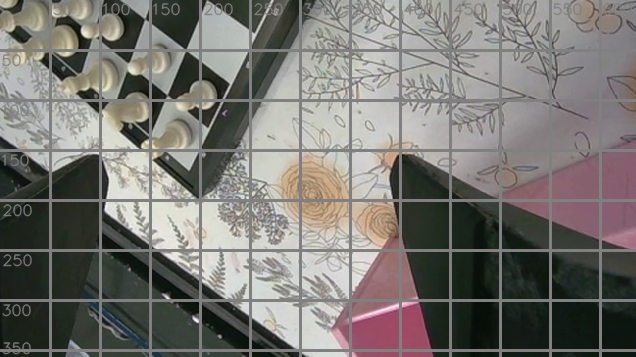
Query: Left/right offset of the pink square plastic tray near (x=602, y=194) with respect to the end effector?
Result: right 12.2 centimeters
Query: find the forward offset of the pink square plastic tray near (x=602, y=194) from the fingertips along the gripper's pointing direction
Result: ~0.7 centimeters
